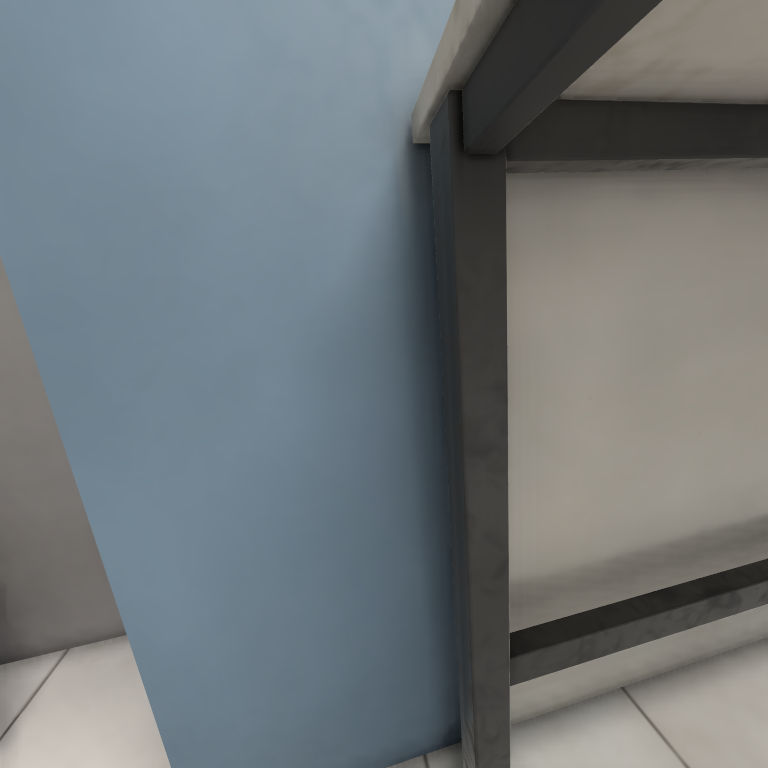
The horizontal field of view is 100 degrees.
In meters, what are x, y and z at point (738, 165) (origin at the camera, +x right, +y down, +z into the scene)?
(0.306, -0.189, 0.278)

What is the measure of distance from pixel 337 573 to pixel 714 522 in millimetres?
510

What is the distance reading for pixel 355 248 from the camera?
0.279m

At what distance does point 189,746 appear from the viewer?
1.139 ft

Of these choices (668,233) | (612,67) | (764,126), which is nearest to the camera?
(612,67)

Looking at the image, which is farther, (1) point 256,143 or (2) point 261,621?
(2) point 261,621

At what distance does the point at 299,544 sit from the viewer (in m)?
0.325

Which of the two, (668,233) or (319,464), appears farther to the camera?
(668,233)

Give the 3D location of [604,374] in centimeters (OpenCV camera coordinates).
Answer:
(24.4, -1.0, 35.6)

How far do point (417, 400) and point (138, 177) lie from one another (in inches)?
11.26

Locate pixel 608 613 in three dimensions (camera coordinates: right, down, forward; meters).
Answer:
(0.249, 0.254, 0.356)

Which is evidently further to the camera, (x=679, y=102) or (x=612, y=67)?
(x=679, y=102)

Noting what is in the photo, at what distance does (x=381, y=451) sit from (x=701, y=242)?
40.9 centimetres

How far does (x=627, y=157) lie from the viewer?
24.1 cm

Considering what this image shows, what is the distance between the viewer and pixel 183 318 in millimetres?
264

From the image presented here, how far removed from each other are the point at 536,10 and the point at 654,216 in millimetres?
289

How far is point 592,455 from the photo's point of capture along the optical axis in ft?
1.231

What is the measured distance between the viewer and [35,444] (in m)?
0.530

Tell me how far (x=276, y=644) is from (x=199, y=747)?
146 millimetres

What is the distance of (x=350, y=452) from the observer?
12.44 inches

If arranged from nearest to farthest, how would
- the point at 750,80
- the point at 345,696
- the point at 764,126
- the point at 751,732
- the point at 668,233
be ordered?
the point at 750,80
the point at 764,126
the point at 668,233
the point at 345,696
the point at 751,732

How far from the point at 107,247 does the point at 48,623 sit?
764mm

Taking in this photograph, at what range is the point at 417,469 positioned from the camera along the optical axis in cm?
33.4
